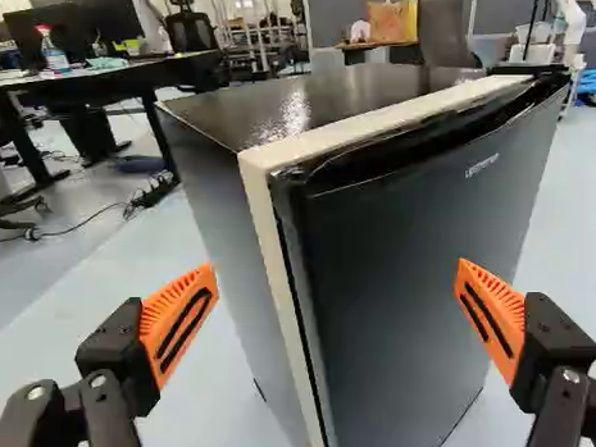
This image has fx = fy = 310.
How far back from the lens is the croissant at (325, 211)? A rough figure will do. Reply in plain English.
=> This image doesn't seem to have a croissant in it.
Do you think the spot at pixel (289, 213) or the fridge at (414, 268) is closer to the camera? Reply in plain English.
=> The spot at pixel (289, 213) is closer to the camera.
